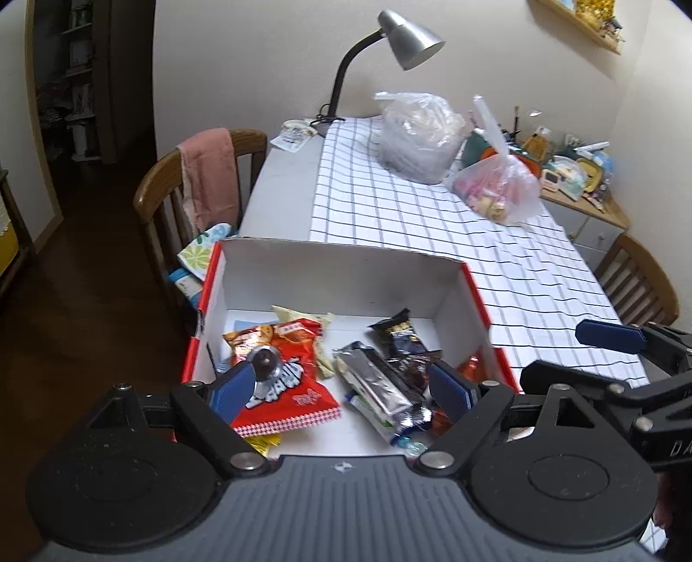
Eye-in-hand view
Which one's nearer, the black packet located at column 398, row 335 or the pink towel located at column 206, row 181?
the black packet

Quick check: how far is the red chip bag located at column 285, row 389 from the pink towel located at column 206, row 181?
around 0.619 m

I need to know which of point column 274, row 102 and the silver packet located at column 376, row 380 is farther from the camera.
point column 274, row 102

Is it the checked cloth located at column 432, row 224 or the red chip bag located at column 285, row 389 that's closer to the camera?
the red chip bag

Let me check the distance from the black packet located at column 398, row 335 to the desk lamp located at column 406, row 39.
around 0.686 m

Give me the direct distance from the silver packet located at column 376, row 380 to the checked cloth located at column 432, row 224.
around 0.396 m

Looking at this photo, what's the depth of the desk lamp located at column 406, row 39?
around 0.586 m

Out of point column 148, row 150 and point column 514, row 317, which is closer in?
point column 514, row 317

